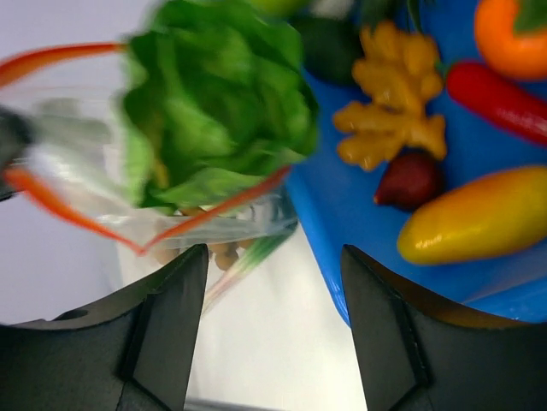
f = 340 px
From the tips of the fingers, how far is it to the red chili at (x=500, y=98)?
The distance separating the red chili at (x=500, y=98) from the fingertips is 8.2 inches.

